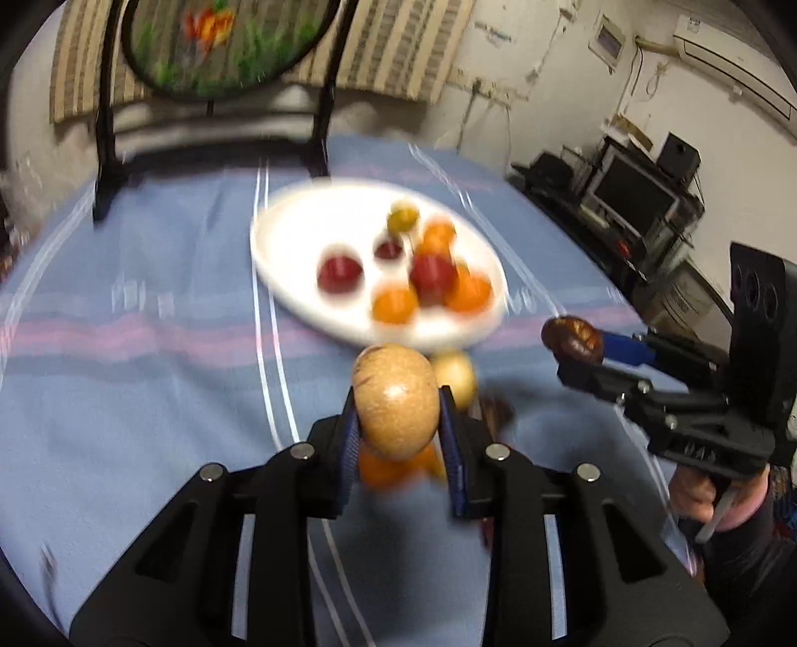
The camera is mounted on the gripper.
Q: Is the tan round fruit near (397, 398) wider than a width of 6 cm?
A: no
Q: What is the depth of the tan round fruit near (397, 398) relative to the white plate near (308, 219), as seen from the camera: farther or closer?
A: closer
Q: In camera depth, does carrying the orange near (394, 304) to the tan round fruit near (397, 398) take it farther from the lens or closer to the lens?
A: closer
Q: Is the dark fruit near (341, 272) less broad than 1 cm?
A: no
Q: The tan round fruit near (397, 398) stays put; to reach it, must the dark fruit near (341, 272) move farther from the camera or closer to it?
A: closer
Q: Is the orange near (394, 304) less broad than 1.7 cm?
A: no
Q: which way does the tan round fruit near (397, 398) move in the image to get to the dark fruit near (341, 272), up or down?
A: up
